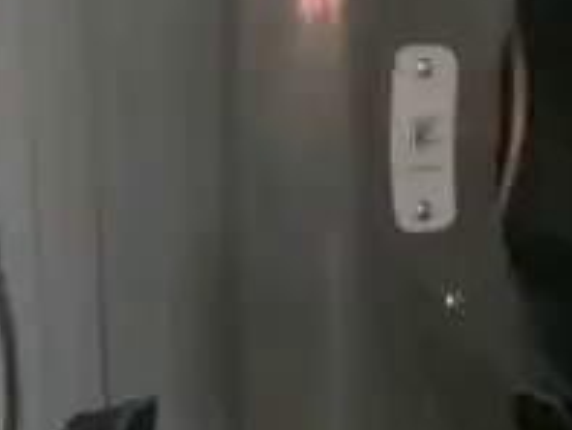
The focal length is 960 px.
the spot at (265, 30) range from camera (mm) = 392
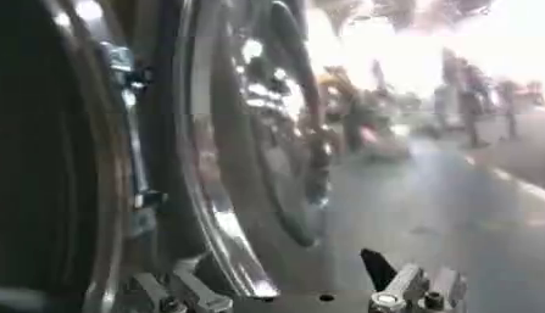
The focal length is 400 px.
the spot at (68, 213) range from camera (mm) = 519
